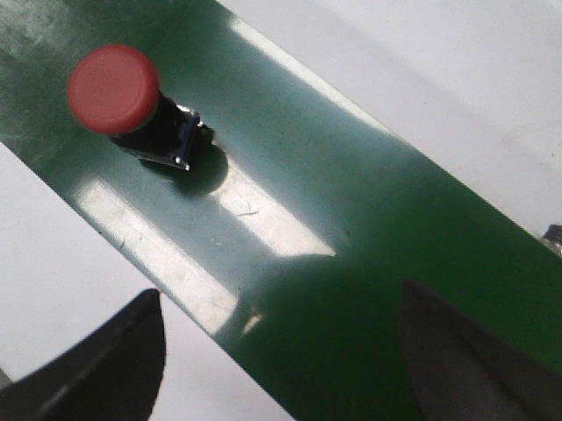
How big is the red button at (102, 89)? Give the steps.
Real size ≈ 3.4 cm
Edge pixels: (67, 89), (158, 89)
Size in pixels = 158 − 67 = 91 px
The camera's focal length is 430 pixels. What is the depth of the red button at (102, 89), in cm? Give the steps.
Depth = focal length × real size / size in pixels = 430 × 3.4 / 91 = 16.1 cm
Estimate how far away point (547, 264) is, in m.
0.219
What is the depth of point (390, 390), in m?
0.217
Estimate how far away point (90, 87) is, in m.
0.165
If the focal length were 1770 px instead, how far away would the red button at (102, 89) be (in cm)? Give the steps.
Depth = focal length × real size / size in pixels = 1770 × 3.4 / 91 = 66.1 cm
